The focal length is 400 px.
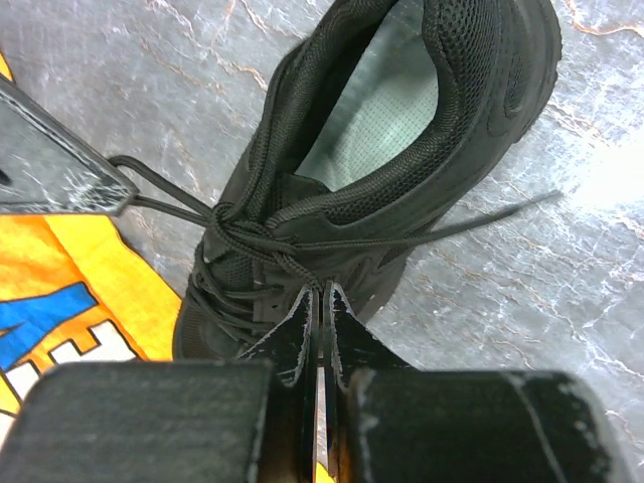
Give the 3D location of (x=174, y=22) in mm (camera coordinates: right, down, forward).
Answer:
(-102, -146, 259)

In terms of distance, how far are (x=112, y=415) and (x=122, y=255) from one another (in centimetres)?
32.5

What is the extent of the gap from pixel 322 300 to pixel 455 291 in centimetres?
13.3

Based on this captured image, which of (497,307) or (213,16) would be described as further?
(213,16)

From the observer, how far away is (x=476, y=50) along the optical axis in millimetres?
107

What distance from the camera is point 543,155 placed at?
0.657 feet

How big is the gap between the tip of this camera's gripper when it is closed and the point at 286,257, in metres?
0.020

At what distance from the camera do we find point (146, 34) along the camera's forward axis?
0.269 metres

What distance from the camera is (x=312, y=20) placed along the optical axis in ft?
0.742

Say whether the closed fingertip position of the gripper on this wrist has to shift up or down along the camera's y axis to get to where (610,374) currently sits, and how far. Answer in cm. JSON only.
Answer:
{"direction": "down", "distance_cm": 5.4}

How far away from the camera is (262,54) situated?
0.242m

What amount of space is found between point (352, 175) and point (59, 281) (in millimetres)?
256

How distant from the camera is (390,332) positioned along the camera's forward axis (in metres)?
0.257

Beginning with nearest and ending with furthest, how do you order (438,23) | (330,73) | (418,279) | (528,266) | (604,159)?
(438,23), (330,73), (604,159), (528,266), (418,279)

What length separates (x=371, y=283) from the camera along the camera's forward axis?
0.192 meters

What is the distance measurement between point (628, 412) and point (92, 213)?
0.280 metres

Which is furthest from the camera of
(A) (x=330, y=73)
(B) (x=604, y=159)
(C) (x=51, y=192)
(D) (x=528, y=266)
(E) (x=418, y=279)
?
(E) (x=418, y=279)

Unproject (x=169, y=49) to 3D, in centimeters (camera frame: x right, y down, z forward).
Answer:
(-10.8, -13.1, 26.5)

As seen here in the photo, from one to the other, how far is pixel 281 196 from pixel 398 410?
126 millimetres

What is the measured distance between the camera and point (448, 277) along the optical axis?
23.4cm

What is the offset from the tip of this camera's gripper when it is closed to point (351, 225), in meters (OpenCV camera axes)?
(0.010, -0.025, -0.003)

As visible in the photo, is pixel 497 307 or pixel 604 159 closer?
pixel 604 159

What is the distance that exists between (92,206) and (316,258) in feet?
0.268

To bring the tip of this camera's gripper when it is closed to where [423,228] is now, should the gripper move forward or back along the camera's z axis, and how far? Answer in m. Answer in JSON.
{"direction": "forward", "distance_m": 0.022}

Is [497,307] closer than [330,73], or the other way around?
[330,73]

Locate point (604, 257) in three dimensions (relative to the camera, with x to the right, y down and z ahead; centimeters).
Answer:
(14.2, 0.7, 20.1)

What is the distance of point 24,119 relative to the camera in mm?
121
